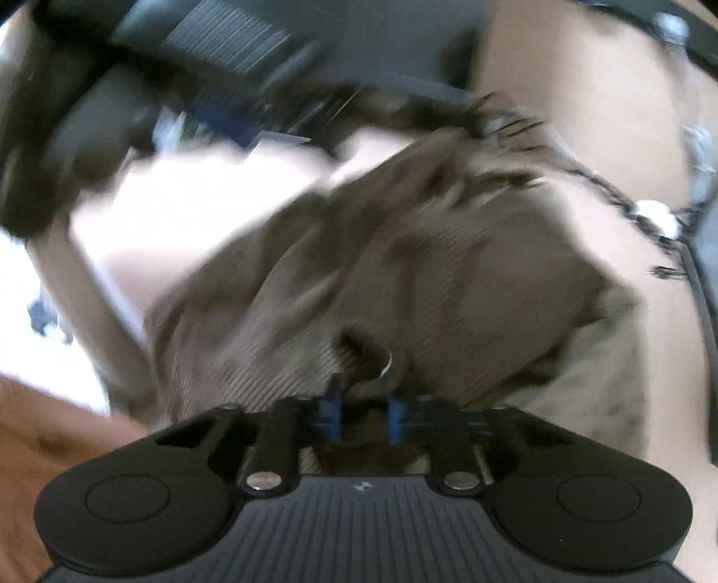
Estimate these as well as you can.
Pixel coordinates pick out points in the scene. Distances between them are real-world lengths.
The distance separating pixel (535, 135) and pixel (643, 209) is roughly two hundred two millimetres.
The distance separating pixel (582, 112) and pixel (387, 148) is roughly three hundred twenty millimetres.
The distance separating pixel (148, 213) and pixel (512, 59) is roughly five hundred sixty millimetres.
Pixel (535, 135) and pixel (148, 213) differ in depth, and the closer of them is pixel (148, 213).
Pixel (526, 72) is at a depth of three hundred ninety-one millimetres.
The photo places pixel (643, 209) at a depth of three hundred forty-five millimetres.
Pixel (387, 148) has a depth from the camera of four hundred fifty millimetres.
